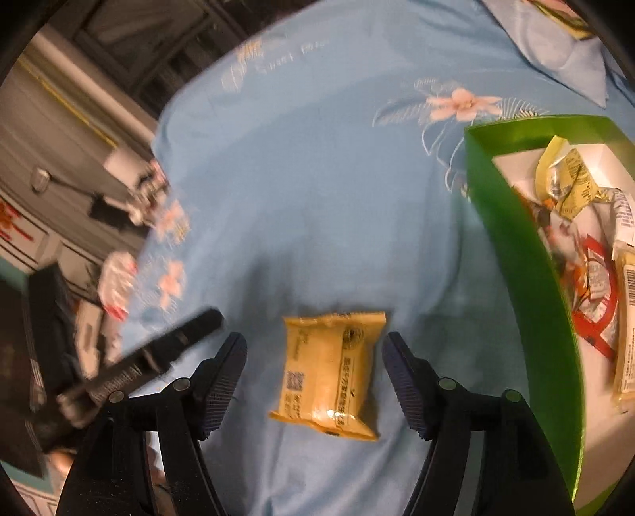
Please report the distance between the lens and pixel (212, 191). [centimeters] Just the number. 42.9
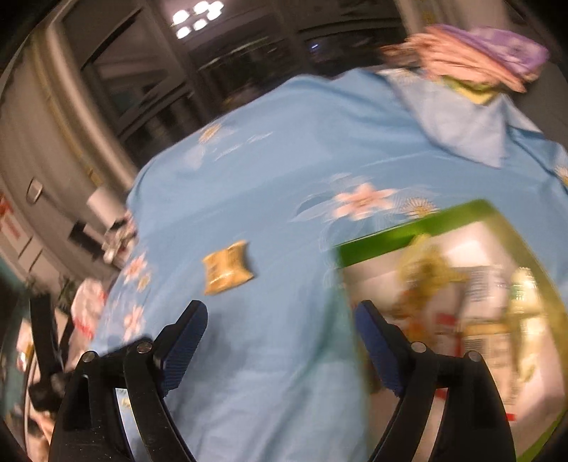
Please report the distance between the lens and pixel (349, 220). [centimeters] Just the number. 32.8
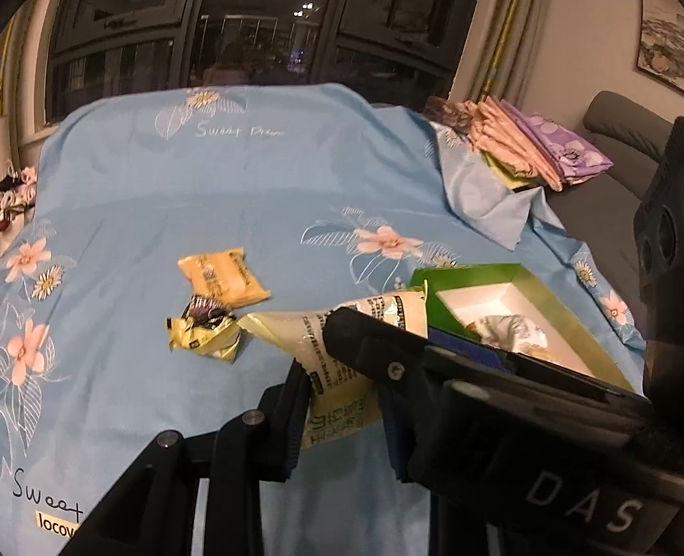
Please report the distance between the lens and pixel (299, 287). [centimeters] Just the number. 33.5
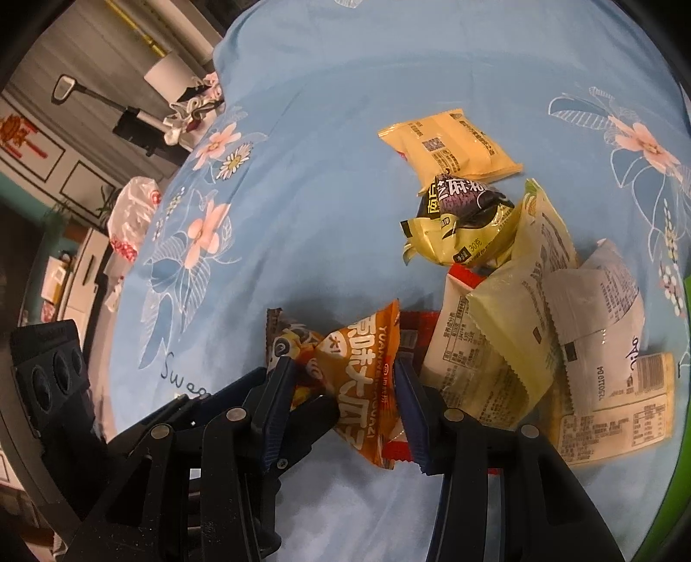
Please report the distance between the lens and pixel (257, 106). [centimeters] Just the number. 36.2
